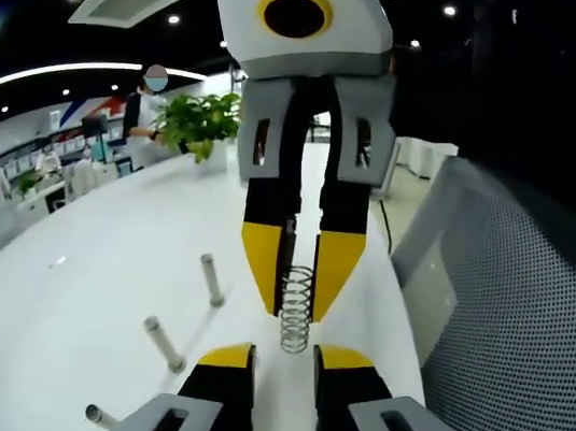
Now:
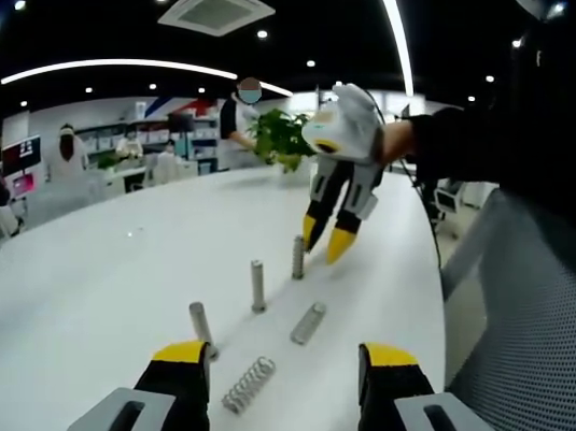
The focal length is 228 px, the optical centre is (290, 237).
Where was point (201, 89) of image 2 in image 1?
[114, 86]
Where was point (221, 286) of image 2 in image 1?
[132, 333]
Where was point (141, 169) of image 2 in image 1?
[61, 183]
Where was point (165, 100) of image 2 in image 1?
[79, 104]
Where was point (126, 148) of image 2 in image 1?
[44, 165]
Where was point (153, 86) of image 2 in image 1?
[66, 91]
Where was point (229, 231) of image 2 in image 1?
[138, 248]
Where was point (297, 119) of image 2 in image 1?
[205, 102]
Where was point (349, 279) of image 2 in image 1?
hidden
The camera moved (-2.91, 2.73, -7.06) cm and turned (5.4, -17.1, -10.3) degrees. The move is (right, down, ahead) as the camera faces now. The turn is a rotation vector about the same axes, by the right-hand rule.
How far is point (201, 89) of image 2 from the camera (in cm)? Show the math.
Match in image 1: (114, 86)
Lens distortion: too large to triangulate
Estimated depth ≈ 441.9 cm
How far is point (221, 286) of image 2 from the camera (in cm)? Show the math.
Match in image 1: (132, 333)
Lens distortion: too large to triangulate
Estimated depth ≈ 27.6 cm
